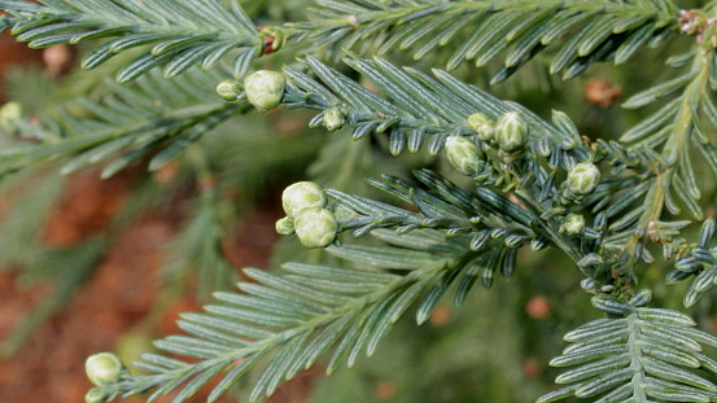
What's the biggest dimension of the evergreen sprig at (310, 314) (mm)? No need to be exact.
Along its longest axis, the evergreen sprig at (310, 314) measures 70 mm.
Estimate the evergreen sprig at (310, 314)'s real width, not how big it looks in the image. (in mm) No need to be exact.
The estimated width of the evergreen sprig at (310, 314) is 19 mm.
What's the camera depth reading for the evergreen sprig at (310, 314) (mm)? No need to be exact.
The z-distance from the camera to the evergreen sprig at (310, 314) is 184 mm.
